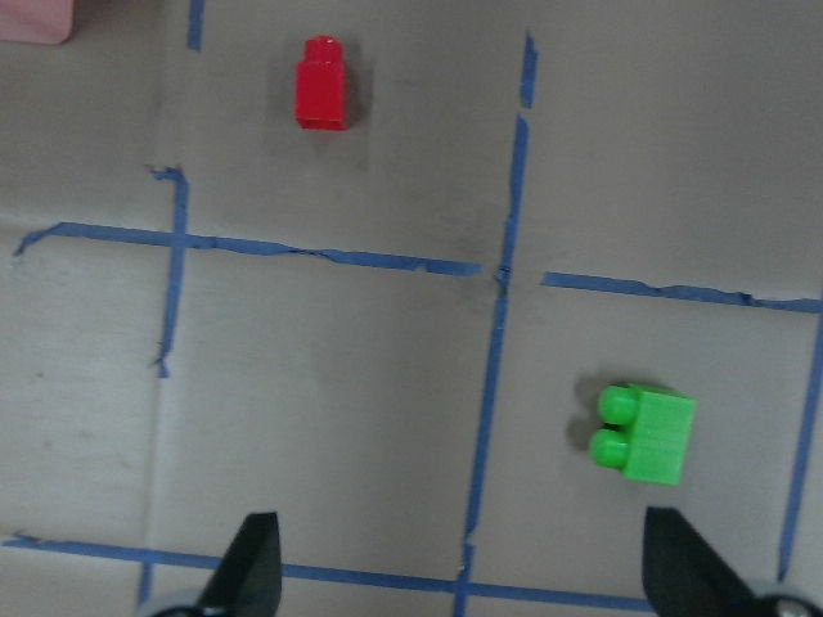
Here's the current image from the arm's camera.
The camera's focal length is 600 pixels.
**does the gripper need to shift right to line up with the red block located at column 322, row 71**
No.

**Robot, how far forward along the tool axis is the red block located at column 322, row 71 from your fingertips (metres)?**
0.257

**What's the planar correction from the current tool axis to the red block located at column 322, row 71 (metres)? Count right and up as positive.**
[-0.073, 0.187]

